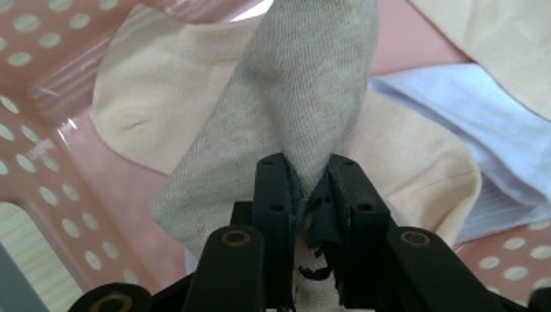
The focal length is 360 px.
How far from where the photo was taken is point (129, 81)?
16.6 centimetres

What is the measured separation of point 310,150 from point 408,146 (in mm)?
79

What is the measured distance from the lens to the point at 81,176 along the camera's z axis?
16.6cm

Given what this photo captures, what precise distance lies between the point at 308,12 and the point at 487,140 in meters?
0.11

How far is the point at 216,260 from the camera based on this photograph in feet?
0.21

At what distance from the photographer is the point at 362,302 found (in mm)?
80

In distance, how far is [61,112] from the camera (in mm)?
170

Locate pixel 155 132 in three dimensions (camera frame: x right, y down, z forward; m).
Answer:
(-0.057, -0.011, 0.171)

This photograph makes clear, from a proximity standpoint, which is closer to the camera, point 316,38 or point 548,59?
point 316,38

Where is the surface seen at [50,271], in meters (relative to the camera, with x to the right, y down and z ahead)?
(-0.110, 0.057, 0.171)

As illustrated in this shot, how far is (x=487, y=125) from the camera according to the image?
16.0 cm

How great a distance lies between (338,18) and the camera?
0.09 m

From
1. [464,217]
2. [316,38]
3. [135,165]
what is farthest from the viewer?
[135,165]

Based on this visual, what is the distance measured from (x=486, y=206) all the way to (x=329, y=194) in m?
0.11

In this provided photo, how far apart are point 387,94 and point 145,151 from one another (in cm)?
11.8

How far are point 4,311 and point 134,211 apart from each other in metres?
0.08

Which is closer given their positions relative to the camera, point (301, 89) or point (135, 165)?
point (301, 89)

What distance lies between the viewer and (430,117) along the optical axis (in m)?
0.16

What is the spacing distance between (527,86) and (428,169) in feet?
0.25

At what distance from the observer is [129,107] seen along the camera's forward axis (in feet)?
0.55

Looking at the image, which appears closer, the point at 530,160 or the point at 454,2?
the point at 530,160

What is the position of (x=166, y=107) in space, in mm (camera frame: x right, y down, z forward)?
(-52, -23, 171)

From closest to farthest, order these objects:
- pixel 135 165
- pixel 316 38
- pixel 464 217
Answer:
pixel 316 38
pixel 464 217
pixel 135 165
